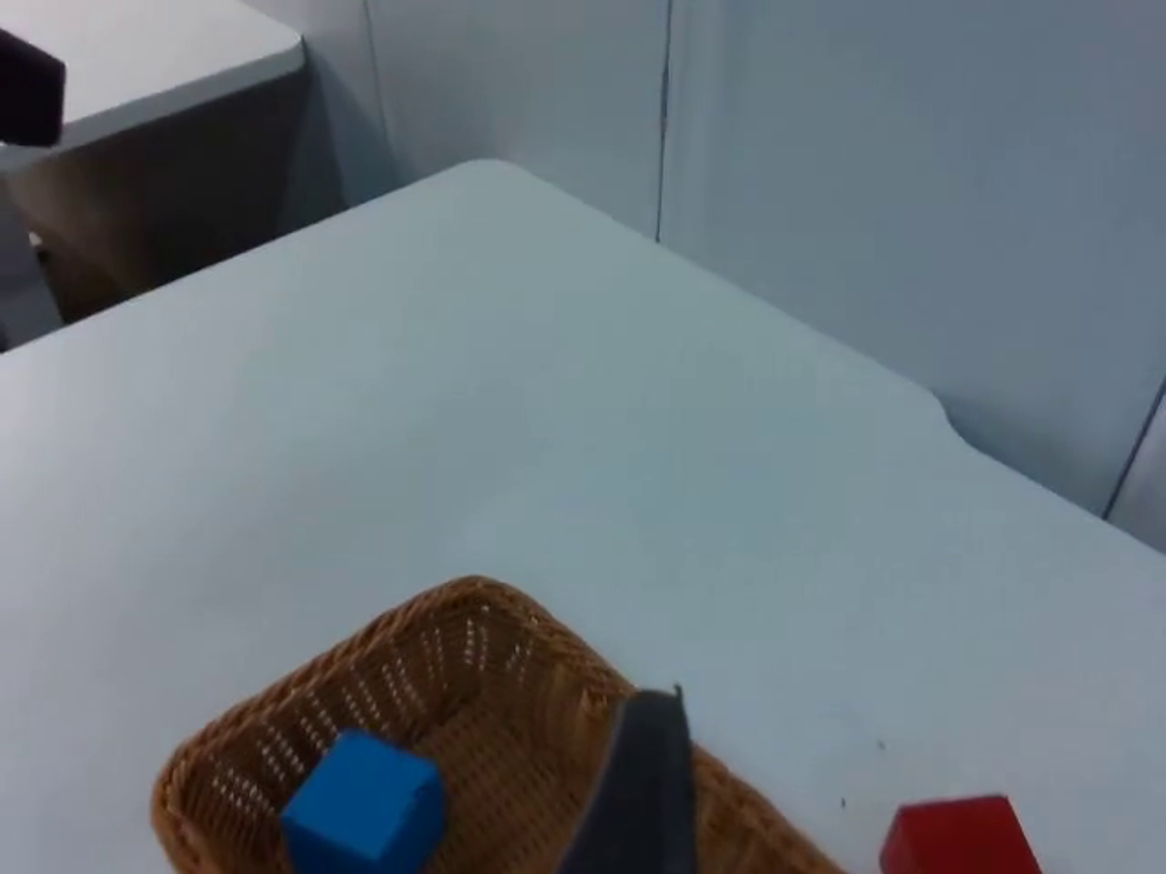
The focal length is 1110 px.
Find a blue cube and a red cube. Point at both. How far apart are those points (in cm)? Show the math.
Blue cube: at (367, 814), depth: about 46.4 cm
Red cube: at (966, 836), depth: about 47.0 cm
Gap in the image plane: about 25.1 cm
Depth gap = 47.0 - 46.4 = 0.6 cm
Total distance = sqrt(gap in the image plane^2 + depth gap^2) = sqrt(25.1^2 + 0.6^2) = 25.1 cm
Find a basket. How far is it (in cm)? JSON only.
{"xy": [467, 674], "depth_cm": 56.2}
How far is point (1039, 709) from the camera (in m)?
0.58
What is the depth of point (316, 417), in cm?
74.6
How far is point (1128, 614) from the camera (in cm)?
62.5
